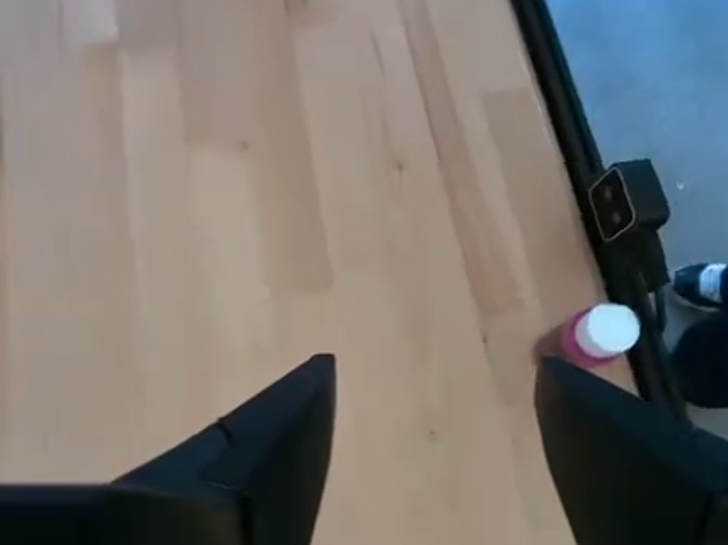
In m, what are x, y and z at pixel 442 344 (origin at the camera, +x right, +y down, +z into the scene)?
(0.055, 0.050, 0.382)

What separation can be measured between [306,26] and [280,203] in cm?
16.2

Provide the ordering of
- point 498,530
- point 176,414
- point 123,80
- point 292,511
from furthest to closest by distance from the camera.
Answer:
point 123,80, point 176,414, point 498,530, point 292,511

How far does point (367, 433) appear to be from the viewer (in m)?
0.365

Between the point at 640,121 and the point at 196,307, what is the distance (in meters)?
1.331

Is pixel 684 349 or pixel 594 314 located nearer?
pixel 594 314

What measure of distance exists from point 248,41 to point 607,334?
0.363 metres

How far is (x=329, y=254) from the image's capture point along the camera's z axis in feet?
1.324

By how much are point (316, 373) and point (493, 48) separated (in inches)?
16.95

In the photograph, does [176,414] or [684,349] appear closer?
[176,414]

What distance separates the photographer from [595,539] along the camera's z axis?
8.0 centimetres

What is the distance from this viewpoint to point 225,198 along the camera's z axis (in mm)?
419

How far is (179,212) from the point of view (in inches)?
16.40

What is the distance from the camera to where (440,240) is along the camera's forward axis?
1.329 ft

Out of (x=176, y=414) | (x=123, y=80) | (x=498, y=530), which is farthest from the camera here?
(x=123, y=80)

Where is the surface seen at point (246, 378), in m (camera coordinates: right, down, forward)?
(-0.080, 0.073, 0.378)

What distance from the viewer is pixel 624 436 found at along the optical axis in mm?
72

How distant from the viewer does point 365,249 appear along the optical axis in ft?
1.327

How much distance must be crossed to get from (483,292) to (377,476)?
0.146m

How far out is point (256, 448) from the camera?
67mm

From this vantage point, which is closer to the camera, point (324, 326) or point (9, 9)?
point (324, 326)

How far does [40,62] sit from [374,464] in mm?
415

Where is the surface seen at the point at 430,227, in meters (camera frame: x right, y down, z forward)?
(0.050, -0.033, 0.409)
